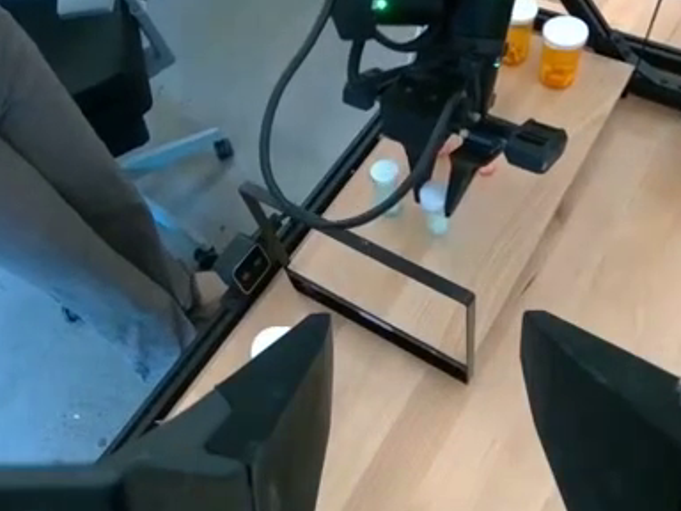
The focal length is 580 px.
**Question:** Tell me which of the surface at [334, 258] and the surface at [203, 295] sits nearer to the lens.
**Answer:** the surface at [334, 258]

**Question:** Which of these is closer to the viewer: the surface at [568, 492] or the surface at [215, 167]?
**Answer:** the surface at [568, 492]

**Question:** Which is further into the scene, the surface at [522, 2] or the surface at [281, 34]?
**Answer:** the surface at [281, 34]

